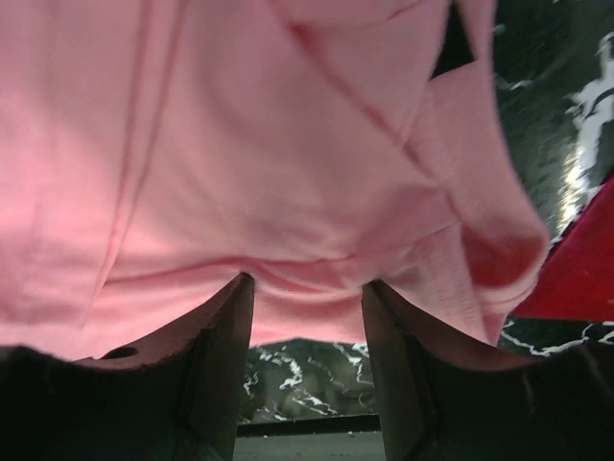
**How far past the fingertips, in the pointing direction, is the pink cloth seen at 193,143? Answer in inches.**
about 0.4 in

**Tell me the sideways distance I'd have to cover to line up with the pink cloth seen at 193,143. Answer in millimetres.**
left by 33 mm

